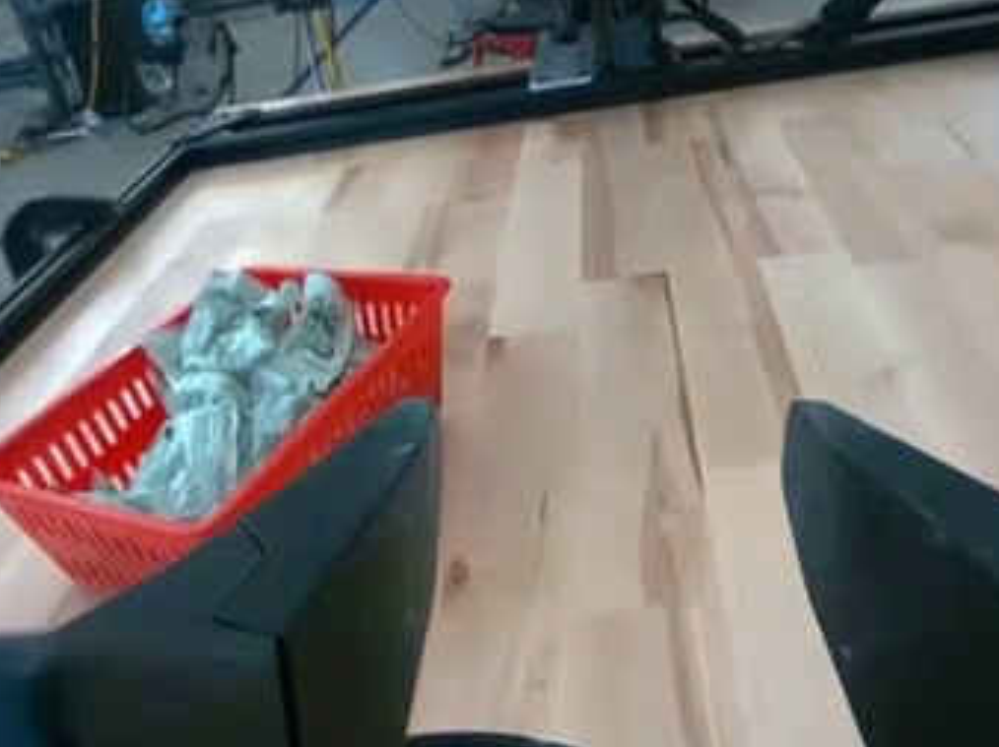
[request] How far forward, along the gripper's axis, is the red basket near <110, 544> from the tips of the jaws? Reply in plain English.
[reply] To be level with the red basket near <110, 544>, the gripper must still advance 15.8 cm.
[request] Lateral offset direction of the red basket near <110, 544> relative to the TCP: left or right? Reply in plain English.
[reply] Relative to the end effector, the red basket near <110, 544> falls on the left.
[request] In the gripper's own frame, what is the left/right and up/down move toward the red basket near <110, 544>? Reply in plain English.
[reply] The alignment correction needed for the red basket near <110, 544> in the tool frame is 14.3 cm to the left and 12.9 cm down.
